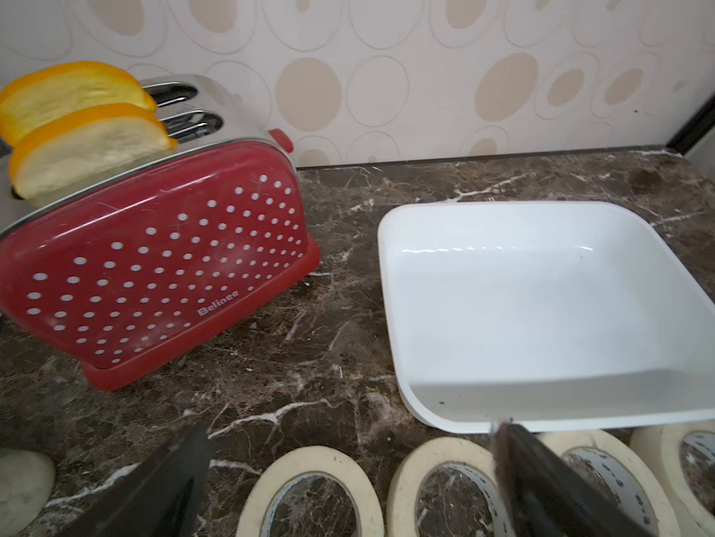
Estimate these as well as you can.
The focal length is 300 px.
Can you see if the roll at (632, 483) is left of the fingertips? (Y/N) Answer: N
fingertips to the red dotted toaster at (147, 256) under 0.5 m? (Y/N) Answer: Y
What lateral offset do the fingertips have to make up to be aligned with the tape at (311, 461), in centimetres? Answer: 3.5 cm left, more or less.
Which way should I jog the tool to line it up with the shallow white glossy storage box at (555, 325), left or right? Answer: Easy: right.
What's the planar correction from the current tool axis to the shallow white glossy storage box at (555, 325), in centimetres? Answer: Move the gripper 25.6 cm right and 14.2 cm down.
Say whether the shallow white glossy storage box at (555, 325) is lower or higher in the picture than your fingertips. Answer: In the picture, the shallow white glossy storage box at (555, 325) appears higher than the fingertips.
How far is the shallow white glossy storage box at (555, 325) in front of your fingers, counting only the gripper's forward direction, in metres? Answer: I'd say 0.244 m.
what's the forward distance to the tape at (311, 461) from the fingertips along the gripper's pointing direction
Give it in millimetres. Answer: Around 100 mm forward.
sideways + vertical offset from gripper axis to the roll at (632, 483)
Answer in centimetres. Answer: The alignment correction needed for the roll at (632, 483) in the gripper frame is 24.9 cm right and 19.1 cm down.
